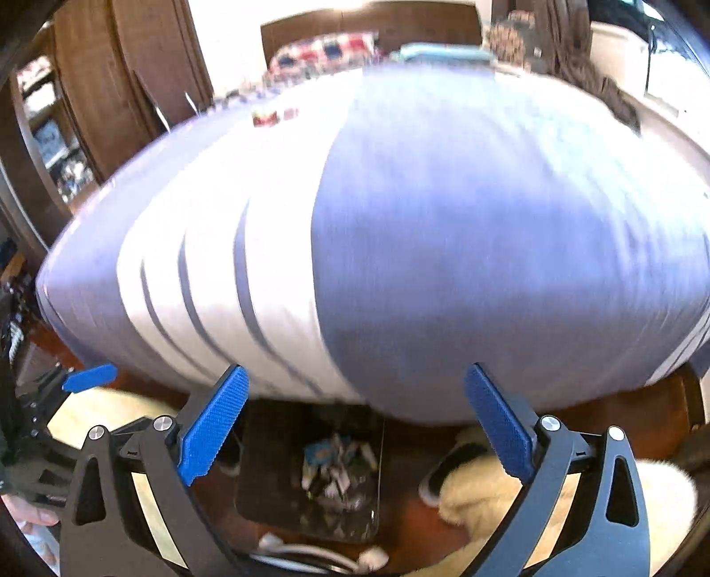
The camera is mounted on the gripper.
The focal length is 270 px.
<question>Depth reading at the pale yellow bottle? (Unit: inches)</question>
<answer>not in frame</answer>
